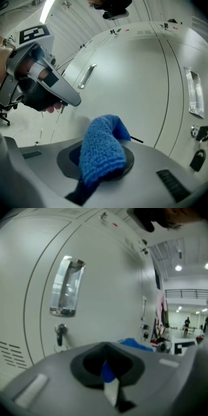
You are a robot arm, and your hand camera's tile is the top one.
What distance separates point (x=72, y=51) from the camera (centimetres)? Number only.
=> 178.7
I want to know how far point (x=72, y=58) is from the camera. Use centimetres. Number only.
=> 192.2
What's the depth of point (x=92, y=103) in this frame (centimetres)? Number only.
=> 15.2
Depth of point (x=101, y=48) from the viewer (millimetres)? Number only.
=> 241
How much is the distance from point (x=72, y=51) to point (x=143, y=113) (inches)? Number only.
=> 118.0
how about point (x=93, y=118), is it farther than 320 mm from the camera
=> No
